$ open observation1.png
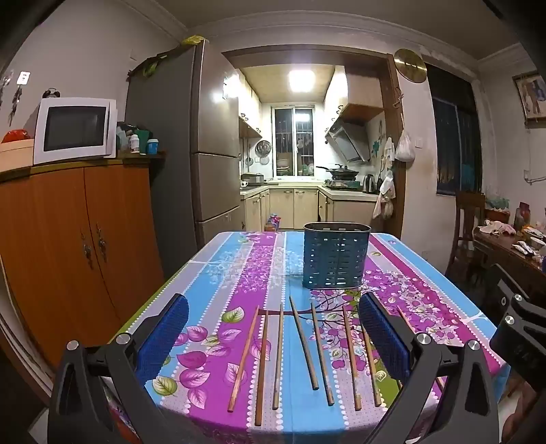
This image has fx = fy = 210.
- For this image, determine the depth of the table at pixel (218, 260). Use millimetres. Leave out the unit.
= 646
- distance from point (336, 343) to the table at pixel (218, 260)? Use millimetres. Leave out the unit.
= 449
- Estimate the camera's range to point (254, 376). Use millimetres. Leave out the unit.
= 250
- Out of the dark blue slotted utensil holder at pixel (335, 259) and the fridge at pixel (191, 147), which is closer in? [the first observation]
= dark blue slotted utensil holder
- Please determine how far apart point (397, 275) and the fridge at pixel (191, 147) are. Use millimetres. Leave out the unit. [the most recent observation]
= 1036
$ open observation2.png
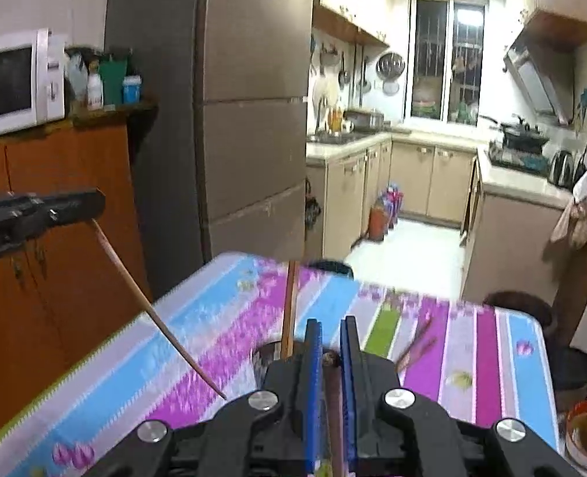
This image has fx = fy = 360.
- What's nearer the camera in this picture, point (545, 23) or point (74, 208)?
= point (74, 208)
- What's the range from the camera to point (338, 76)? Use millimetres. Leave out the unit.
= 3026
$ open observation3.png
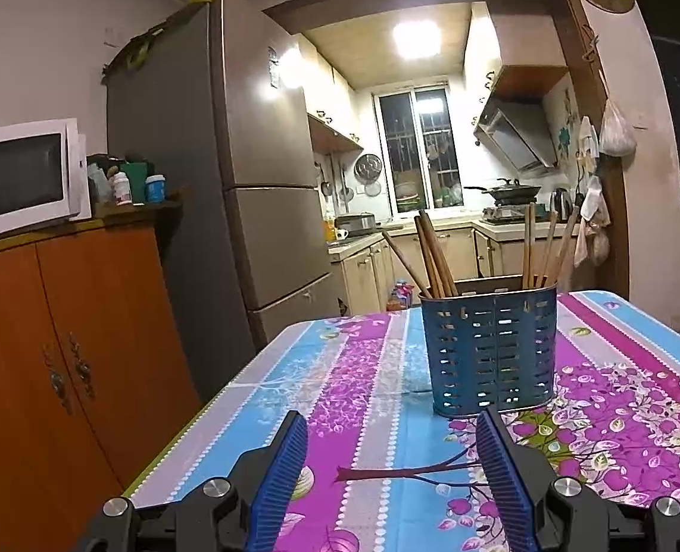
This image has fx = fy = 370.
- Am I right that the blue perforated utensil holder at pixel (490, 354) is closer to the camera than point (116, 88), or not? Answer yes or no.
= Yes.
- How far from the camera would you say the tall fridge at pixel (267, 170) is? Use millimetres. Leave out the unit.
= 1130
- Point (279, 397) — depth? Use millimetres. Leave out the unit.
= 520
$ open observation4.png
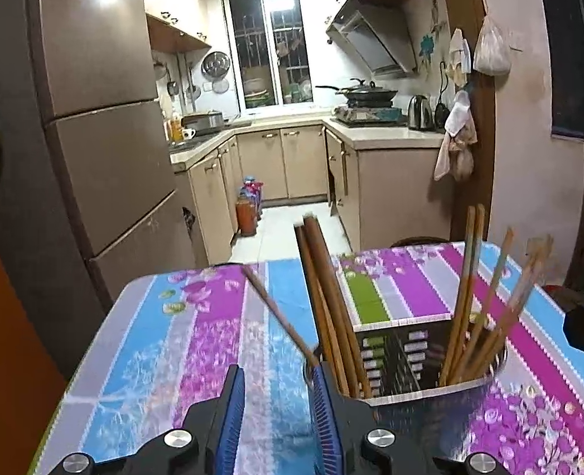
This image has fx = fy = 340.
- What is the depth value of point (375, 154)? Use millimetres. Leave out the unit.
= 1582
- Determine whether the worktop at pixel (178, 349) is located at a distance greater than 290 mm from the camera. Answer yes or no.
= Yes.
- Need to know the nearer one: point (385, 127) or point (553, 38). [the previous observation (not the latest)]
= point (553, 38)
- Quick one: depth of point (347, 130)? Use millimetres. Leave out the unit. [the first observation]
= 2191
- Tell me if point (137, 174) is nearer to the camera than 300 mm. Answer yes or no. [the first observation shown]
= No.
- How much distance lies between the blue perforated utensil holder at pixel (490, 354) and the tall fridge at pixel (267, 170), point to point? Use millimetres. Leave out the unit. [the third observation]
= 966
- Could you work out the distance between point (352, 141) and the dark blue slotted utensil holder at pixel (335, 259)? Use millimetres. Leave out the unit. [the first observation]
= 2252
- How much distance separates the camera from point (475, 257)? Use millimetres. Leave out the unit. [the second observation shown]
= 1640
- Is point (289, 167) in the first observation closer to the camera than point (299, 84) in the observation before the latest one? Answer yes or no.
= No.
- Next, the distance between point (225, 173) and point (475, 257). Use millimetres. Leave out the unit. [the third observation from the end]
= 1292
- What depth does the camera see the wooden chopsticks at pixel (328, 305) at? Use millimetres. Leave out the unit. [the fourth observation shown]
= 246
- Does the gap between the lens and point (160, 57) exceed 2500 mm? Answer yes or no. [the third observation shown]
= No.
